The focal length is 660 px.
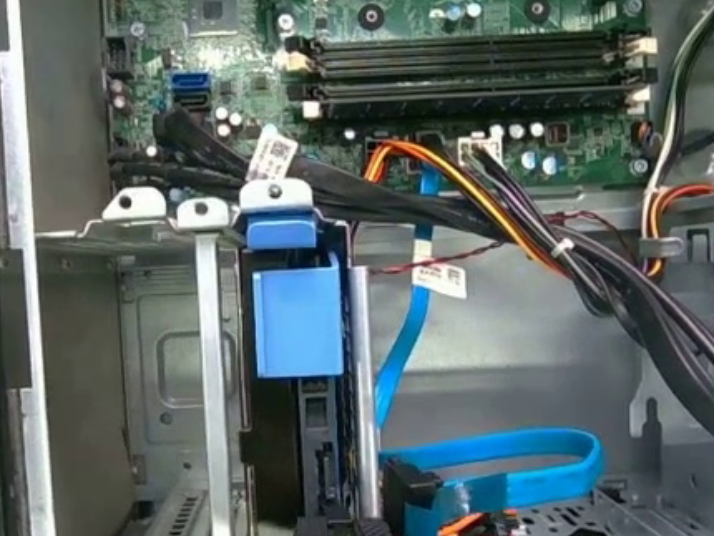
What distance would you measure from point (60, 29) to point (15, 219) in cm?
11.8

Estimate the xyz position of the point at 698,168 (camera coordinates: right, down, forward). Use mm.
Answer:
(159, -46, 323)

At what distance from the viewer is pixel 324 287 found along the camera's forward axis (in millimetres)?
160

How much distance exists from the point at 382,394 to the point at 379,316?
0.078 metres

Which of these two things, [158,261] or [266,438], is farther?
[158,261]

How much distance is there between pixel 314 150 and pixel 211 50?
66mm

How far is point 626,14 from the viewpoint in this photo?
0.313 meters

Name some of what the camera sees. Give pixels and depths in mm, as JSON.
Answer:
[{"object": "disk", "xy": [296, 317], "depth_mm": 159}, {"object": "metal drive cage", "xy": [163, 389], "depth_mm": 304}]

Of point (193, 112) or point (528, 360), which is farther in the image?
point (528, 360)

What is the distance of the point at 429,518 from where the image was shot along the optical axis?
0.572 ft

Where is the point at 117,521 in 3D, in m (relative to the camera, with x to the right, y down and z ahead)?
(-0.100, 0.106, 0.263)

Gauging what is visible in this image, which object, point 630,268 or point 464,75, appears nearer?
point 630,268

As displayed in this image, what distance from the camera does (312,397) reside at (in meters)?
0.164

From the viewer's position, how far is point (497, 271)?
326 mm

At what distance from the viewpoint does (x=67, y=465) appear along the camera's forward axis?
210 millimetres

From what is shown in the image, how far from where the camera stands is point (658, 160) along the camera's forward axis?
0.305 m

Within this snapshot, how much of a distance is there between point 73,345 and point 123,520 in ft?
0.302

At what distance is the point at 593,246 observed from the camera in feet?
0.840
